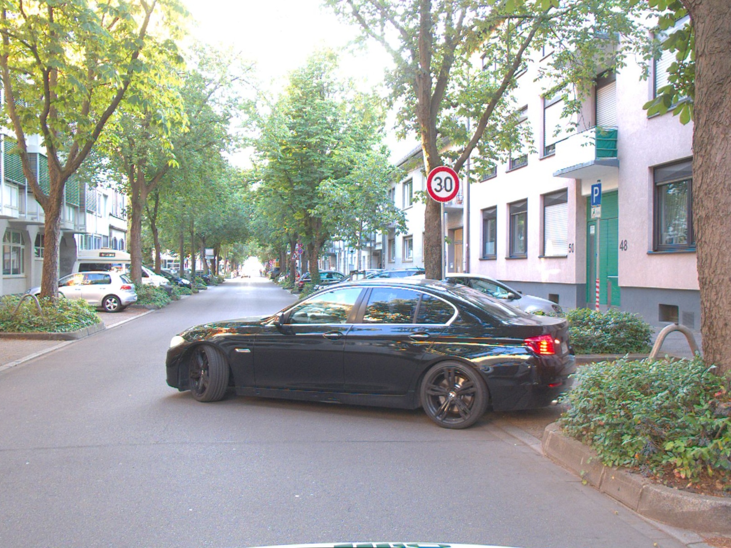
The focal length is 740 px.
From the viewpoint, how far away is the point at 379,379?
778cm

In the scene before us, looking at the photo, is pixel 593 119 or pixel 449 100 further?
pixel 593 119

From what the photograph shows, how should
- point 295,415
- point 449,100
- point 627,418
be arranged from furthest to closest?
1. point 449,100
2. point 295,415
3. point 627,418

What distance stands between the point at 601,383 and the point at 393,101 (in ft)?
30.5

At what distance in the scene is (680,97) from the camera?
17.4 m

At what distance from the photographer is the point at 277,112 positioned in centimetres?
3064

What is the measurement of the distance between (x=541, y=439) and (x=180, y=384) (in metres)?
4.23

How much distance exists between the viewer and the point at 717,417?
4947 millimetres

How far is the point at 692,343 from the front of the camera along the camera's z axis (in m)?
13.6

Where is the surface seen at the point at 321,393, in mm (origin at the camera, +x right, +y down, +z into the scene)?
(-480, 1242, 8032)

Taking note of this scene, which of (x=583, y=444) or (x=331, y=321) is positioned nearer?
(x=583, y=444)

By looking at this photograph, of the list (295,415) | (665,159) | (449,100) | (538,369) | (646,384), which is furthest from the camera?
(665,159)

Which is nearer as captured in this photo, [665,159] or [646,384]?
[646,384]

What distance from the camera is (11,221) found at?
32.1 metres

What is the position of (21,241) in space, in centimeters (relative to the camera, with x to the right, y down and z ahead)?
(-1635, -149, 3482)

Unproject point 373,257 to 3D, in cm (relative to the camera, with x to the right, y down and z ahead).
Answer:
(58, -124, 5829)

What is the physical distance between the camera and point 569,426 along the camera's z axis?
654cm

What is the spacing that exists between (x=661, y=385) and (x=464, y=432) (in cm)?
208

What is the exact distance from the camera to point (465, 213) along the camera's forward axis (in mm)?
32286

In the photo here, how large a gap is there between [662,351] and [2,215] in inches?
1076

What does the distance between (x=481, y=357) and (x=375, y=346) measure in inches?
43.4

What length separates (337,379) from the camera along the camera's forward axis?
26.0 ft

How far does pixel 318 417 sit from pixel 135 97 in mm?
11576
